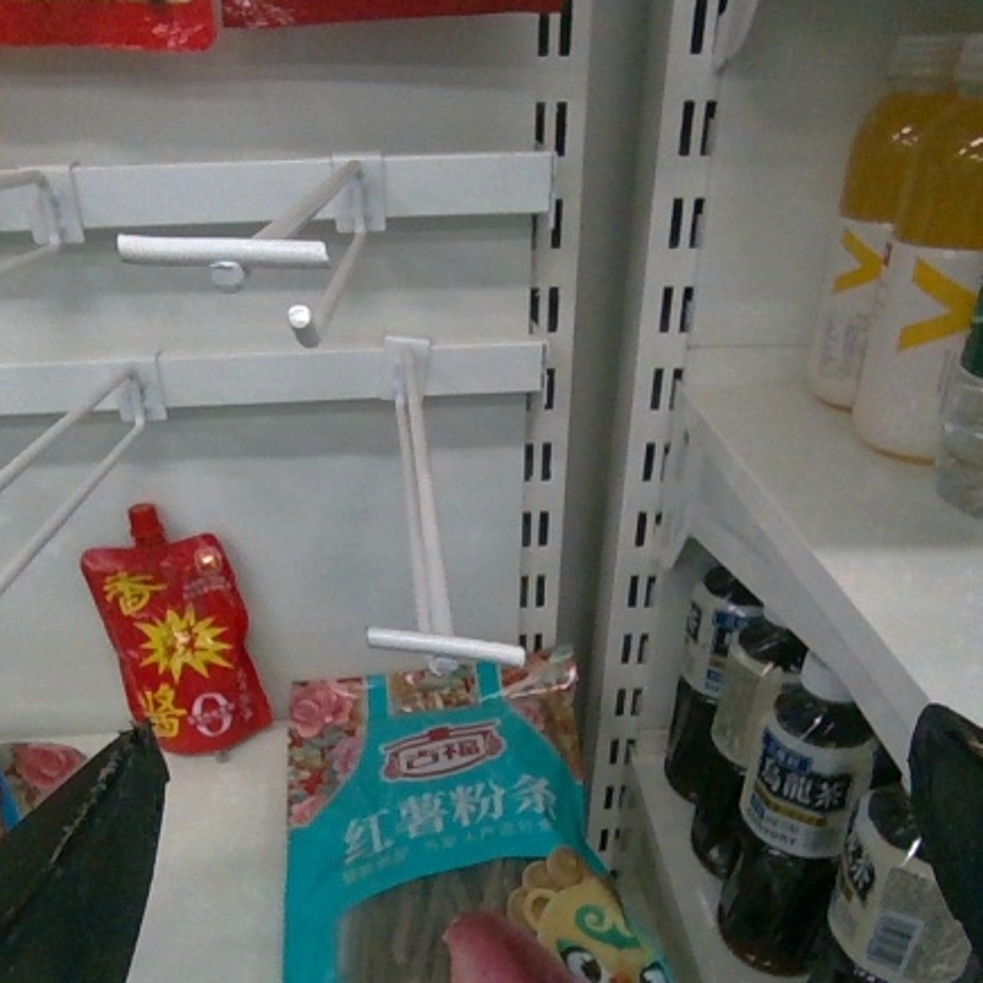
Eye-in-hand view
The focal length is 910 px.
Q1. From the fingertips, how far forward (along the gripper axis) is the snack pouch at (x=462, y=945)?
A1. 207 mm

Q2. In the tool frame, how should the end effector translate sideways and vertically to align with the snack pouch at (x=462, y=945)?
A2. 1 mm to the left, then 309 mm down

